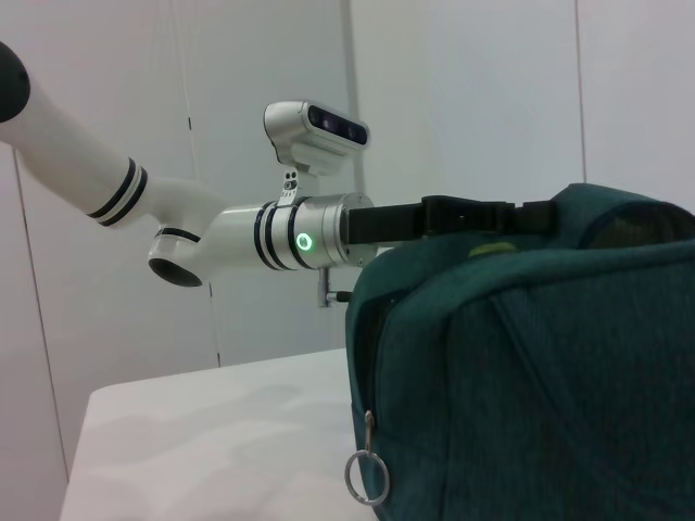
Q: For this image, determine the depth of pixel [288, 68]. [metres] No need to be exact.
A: About 1.35 m from the camera.
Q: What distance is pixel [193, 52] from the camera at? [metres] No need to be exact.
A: Approximately 1.32 m.
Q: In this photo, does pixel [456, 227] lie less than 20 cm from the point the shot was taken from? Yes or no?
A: no
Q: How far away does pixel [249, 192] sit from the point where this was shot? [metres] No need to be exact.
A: It's 1.39 m away.
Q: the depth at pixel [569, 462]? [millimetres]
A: Around 282 mm.
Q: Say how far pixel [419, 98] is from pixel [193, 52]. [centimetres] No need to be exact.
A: ~54 cm
